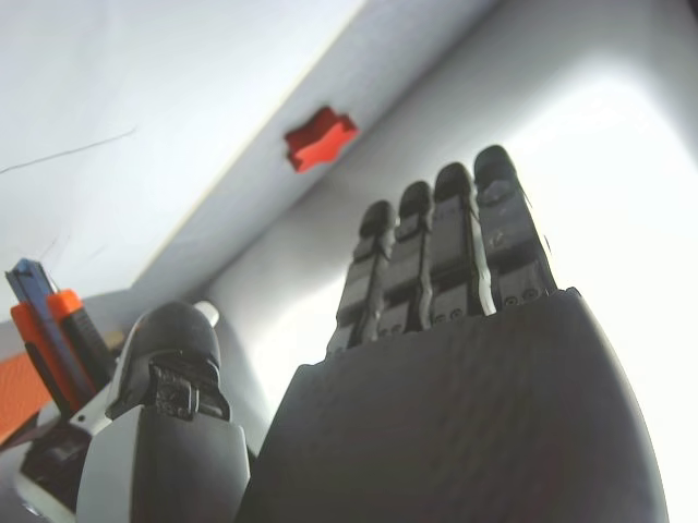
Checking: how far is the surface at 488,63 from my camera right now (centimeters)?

About 29.6 cm.

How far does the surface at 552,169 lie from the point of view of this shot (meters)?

About 0.302 m.

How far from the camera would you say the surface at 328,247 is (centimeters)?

About 41.4 cm.

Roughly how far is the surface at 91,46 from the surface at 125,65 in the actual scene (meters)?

About 0.015 m.

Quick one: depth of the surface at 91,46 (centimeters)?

About 11.5 cm.

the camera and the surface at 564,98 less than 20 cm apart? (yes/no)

No.

